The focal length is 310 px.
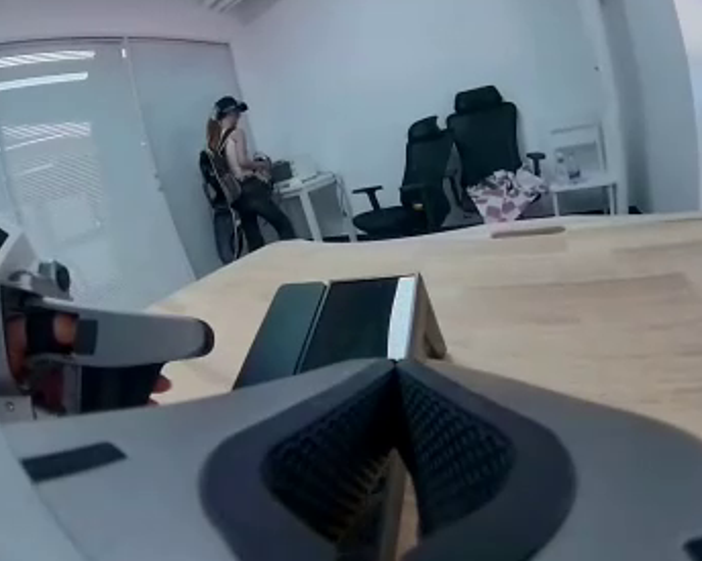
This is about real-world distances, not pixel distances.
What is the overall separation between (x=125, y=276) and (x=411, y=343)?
2755 mm

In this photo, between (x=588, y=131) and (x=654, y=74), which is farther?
(x=588, y=131)

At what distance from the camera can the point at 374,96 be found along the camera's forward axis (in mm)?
2268

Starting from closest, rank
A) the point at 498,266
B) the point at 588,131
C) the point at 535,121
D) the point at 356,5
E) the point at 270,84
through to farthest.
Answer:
1. the point at 498,266
2. the point at 588,131
3. the point at 535,121
4. the point at 356,5
5. the point at 270,84

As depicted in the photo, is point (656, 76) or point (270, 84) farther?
point (270, 84)

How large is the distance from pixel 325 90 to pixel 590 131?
2.22 meters

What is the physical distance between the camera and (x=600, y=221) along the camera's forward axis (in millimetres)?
378

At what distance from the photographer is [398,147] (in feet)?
7.78

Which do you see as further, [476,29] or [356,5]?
[356,5]

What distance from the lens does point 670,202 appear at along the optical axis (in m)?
1.06

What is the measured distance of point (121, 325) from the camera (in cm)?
15.8

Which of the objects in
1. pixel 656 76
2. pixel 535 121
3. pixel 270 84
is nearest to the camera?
pixel 656 76

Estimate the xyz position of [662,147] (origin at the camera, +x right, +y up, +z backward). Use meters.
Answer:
(1.582, 0.597, -1.010)

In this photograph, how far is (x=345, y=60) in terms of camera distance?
7.316ft

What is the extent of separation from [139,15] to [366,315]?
3358 mm

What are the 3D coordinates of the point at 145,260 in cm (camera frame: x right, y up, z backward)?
(-167.0, 10.3, -236.5)

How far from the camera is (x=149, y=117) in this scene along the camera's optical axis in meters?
2.20

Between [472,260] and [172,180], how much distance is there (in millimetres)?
2779

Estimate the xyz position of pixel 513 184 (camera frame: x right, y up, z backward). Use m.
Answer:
(0.998, 0.566, -1.676)

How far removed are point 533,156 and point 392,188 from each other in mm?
1244

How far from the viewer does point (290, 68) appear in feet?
8.28

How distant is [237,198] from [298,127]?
40.42 inches

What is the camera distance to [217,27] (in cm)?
242.9
